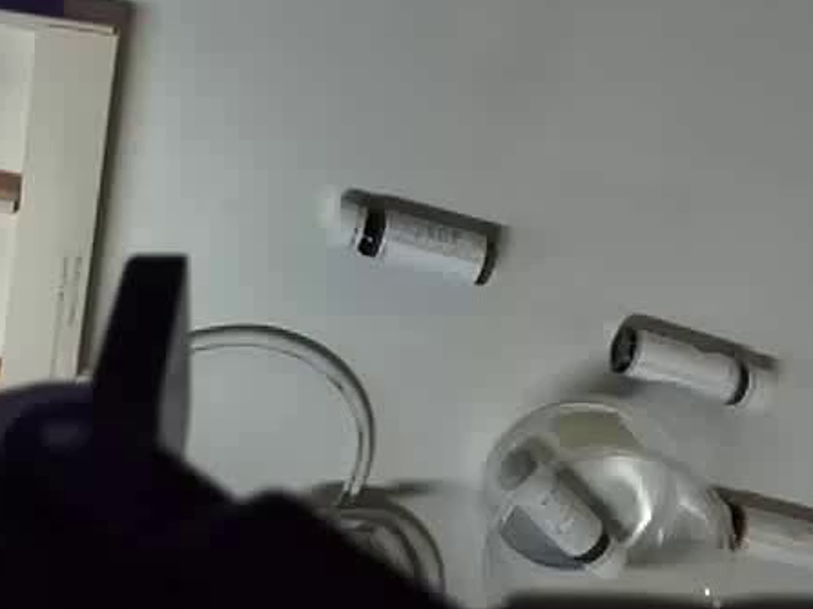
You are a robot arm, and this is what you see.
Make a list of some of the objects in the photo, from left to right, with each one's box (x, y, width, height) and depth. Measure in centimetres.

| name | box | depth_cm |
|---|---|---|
| white marker | [334, 191, 160, 93] | 63.3 |
| clear plastic container | [483, 396, 252, 208] | 67.6 |
| white marker | [498, 441, 125, 135] | 66.9 |
| white marker | [609, 319, 166, 91] | 65.4 |

